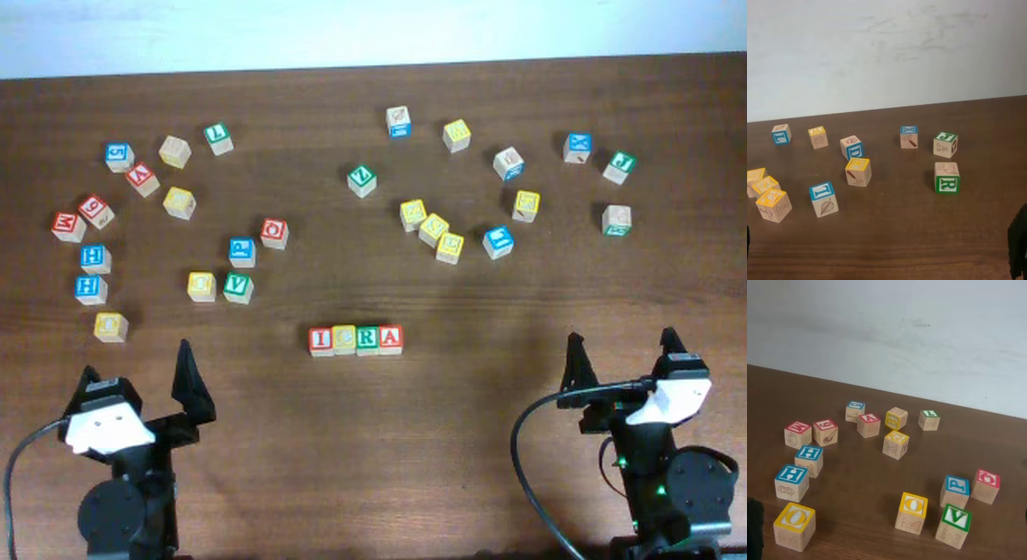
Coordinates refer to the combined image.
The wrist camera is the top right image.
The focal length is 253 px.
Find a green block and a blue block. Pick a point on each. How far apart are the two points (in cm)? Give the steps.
Green block: at (947, 184), depth: about 33.6 cm
Blue block: at (821, 194), depth: about 32.8 cm
Offset across the image: about 16.7 cm
Depth offset = 33.6 - 32.8 = 0.8 cm
Straight-line distance = sqrt(offset across the image^2 + depth offset^2) = sqrt(16.7^2 + 0.8^2) = 16.7 cm
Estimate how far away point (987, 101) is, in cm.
59.0
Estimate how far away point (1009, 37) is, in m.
0.542
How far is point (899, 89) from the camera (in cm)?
60.5
